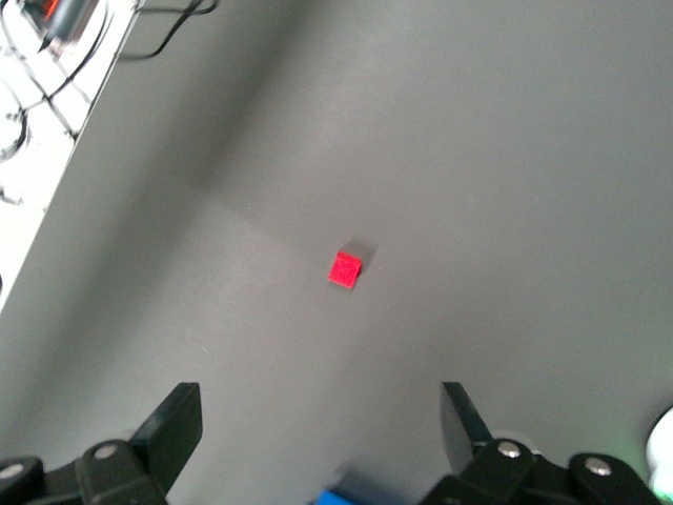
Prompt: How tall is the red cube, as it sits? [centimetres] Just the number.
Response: 3.7

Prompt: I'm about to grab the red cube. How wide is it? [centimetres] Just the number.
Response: 3.4

